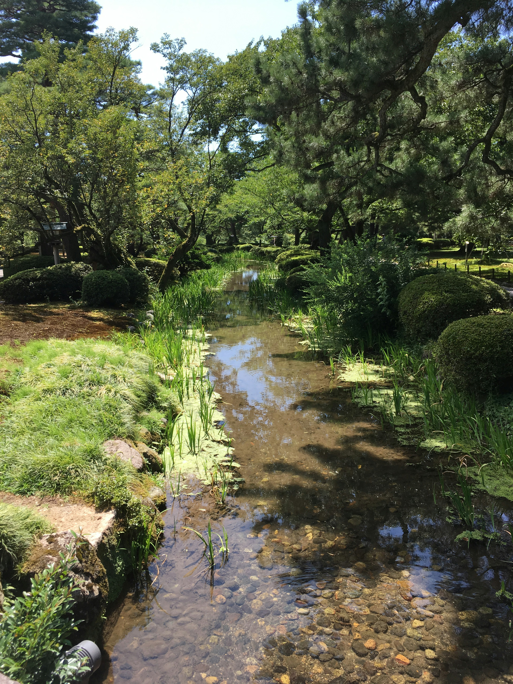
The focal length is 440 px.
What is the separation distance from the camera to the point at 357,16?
18.9 feet

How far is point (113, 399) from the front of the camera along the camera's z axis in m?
4.24

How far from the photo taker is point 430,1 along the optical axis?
5516 mm

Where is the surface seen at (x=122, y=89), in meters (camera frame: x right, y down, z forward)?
(-4.02, -7.58, 13.26)

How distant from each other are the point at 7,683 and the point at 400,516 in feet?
8.85

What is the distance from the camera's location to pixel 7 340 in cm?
589

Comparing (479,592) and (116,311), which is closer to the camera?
(479,592)

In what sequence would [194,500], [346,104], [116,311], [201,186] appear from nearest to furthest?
[194,500], [346,104], [116,311], [201,186]

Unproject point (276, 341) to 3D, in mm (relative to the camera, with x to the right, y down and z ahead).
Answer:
(413, -13, 9312)

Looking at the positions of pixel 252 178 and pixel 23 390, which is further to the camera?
pixel 252 178

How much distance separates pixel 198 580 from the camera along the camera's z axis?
2.77m

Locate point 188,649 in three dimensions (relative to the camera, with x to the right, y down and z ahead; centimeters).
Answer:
(-35, 159, 228)

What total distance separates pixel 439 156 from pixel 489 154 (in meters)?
0.87

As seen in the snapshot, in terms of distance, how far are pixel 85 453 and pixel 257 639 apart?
5.69 ft

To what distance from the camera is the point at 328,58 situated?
21.3ft

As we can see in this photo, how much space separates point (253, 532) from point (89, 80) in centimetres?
1288

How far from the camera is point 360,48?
6.21 meters

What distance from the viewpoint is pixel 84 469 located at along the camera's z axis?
311cm

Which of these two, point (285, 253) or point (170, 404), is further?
point (285, 253)

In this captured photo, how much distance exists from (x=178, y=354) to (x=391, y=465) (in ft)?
11.9

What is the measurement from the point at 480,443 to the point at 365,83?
5.00m

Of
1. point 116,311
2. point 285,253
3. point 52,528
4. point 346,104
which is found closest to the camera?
point 52,528

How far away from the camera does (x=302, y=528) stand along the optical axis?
10.8 ft
